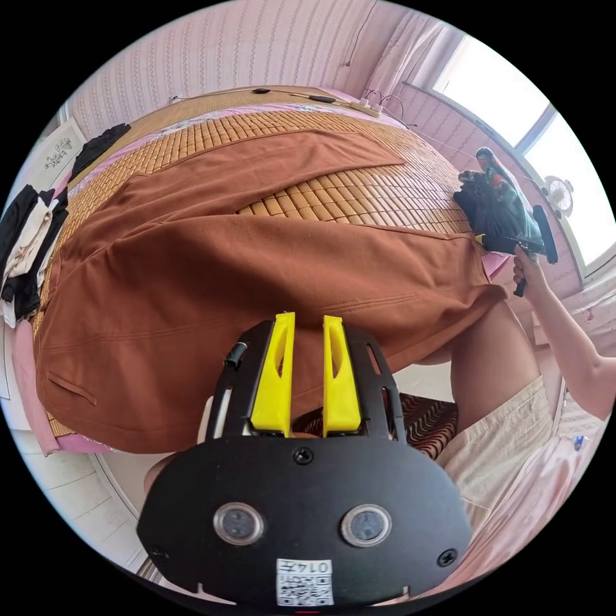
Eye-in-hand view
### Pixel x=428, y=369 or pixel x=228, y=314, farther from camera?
Pixel x=428, y=369

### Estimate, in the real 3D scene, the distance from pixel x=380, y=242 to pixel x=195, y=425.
Roughly 13.8 in

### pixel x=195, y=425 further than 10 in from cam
No

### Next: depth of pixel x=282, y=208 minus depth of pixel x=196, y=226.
Roughly 4.0 in

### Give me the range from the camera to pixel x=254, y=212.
Roughly 10.1 in

